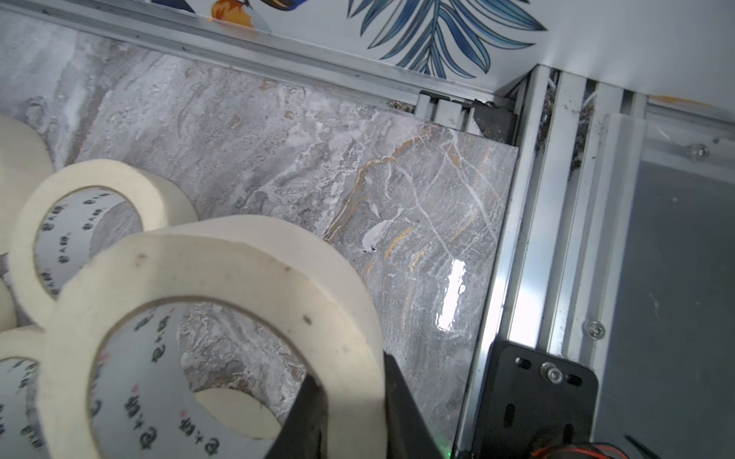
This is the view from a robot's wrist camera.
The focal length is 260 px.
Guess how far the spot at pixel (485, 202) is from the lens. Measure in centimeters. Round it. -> Close to 21 cm.
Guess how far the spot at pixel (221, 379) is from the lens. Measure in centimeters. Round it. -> Close to 20 cm.
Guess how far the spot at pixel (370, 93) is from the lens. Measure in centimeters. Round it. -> Close to 24 cm.
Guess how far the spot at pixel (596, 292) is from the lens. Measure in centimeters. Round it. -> Close to 19 cm.
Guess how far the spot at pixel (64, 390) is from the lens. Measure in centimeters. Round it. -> Close to 8 cm.
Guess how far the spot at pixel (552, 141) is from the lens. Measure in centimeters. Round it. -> Close to 21 cm.
